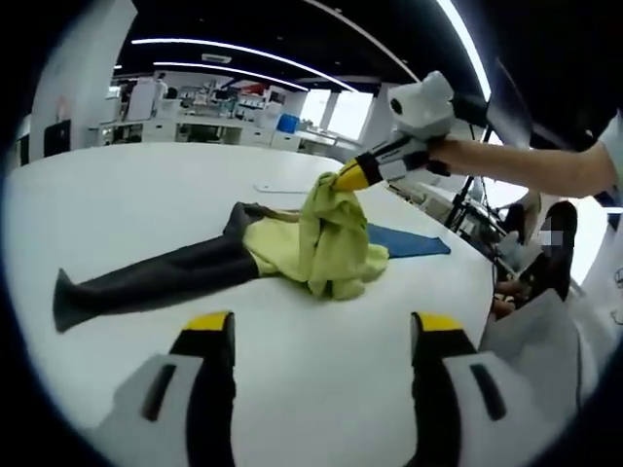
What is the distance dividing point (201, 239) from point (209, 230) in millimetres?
32

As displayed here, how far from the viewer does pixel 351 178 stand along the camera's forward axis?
0.824 feet

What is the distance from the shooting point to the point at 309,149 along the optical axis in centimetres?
331.0

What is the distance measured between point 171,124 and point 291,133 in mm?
1545

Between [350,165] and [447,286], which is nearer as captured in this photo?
[350,165]

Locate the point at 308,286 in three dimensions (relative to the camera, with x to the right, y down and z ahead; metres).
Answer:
(-0.017, 0.080, 0.278)

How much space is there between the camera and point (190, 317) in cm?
17.2

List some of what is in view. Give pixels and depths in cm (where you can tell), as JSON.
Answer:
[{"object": "white table", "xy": [146, 195], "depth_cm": 32.4}, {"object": "shelves", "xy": [204, 107]}, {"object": "blue template", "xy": [415, 241], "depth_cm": 52.9}]

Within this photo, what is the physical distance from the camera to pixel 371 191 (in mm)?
883

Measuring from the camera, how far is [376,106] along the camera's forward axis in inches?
160.84

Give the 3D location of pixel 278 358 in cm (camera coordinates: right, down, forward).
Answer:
(-4.2, 12.9, 17.2)

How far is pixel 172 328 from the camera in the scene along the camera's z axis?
0.496 ft

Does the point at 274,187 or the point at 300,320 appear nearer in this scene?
the point at 300,320

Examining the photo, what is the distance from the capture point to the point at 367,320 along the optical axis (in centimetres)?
25.0

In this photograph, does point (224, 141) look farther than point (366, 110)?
No

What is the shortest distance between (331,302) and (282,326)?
8.0cm

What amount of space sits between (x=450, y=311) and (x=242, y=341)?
35.1 cm

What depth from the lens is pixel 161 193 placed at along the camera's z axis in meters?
0.352
